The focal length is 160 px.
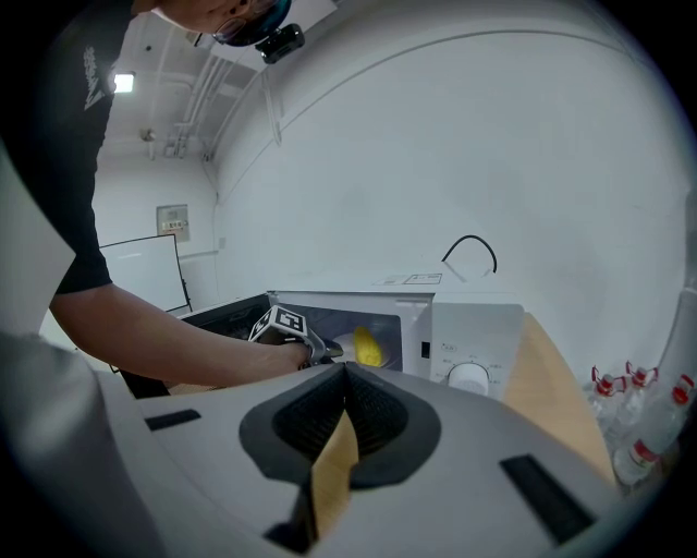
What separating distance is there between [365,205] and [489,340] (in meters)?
0.72

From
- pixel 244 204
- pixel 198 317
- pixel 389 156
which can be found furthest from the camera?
pixel 244 204

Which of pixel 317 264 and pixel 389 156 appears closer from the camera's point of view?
pixel 389 156

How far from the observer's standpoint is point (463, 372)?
12.3 centimetres

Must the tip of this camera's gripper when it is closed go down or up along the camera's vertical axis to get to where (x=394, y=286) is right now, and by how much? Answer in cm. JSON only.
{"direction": "up", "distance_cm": 4.5}

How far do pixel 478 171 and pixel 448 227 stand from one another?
0.778 feet

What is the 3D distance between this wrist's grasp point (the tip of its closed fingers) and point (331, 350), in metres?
0.21

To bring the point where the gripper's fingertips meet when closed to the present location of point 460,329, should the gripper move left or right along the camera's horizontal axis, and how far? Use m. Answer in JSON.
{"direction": "right", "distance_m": 0.104}

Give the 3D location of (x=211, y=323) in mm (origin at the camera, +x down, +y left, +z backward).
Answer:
(80, 253, -249)

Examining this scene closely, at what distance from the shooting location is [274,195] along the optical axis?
42.27 inches

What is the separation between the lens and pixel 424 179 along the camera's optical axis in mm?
547

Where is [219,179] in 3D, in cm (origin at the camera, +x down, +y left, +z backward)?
(-138.1, 176.6, -170.2)

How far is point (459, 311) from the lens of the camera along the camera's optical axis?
0.12 metres

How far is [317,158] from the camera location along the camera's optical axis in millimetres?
804

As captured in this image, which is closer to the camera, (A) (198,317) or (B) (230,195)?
(A) (198,317)

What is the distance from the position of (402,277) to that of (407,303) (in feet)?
0.24

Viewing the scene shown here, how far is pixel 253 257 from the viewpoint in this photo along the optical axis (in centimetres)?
143.6

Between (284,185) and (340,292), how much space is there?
3.588ft

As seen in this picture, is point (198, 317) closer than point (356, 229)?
Yes

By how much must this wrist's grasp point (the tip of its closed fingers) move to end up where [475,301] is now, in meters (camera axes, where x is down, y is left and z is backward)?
(-0.035, -0.113, -0.010)

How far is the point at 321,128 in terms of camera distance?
0.74 m

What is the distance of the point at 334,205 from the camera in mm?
811

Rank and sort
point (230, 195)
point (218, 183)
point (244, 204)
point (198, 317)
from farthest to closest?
point (218, 183) → point (230, 195) → point (244, 204) → point (198, 317)

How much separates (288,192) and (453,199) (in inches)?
38.13

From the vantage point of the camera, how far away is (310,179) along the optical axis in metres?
0.86

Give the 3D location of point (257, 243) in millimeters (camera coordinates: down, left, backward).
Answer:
(-323, 805, -1335)

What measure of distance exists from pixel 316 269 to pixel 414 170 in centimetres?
73.2
